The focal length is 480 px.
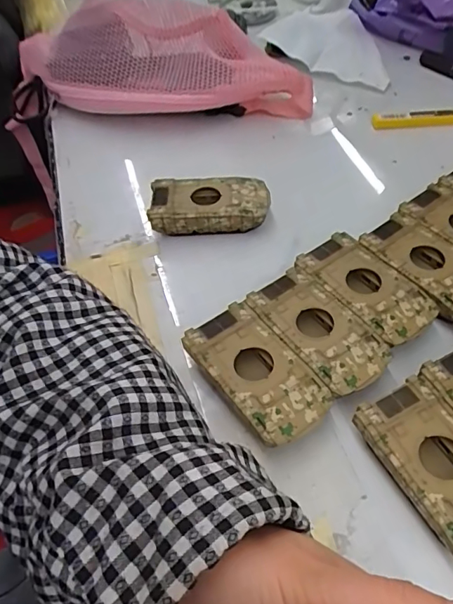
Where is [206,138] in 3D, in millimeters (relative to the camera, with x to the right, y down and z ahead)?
(-22, -181, 545)

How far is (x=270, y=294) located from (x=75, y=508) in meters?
0.188

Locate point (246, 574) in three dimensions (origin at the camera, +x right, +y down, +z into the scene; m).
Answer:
(0.007, 0.095, 0.161)

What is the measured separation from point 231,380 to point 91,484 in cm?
11.8

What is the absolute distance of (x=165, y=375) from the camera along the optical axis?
0.250 meters

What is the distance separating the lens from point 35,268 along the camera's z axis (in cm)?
29.2

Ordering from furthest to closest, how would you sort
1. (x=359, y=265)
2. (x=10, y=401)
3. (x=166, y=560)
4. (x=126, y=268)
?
(x=126, y=268) > (x=359, y=265) > (x=10, y=401) > (x=166, y=560)

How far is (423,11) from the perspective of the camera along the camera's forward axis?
55.5cm

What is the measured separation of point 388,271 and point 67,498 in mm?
251

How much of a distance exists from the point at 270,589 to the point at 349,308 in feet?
0.639

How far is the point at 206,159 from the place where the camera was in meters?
0.583

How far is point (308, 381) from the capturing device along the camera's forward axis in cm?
28.2

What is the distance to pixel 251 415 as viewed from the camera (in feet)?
0.885

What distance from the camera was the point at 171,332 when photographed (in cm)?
34.3

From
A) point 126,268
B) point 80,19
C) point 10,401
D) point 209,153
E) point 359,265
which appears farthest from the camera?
point 209,153

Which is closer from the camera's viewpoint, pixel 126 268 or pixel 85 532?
pixel 85 532

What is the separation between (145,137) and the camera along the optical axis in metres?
0.542

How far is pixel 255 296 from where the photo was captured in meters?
0.323

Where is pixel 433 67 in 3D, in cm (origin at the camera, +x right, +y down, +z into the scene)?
(23.6, -26.6, 55.0)

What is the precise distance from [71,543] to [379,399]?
0.578 feet

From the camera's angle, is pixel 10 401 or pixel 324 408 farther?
pixel 324 408

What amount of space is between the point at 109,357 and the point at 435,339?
20.9 cm

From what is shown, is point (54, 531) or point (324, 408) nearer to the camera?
point (54, 531)
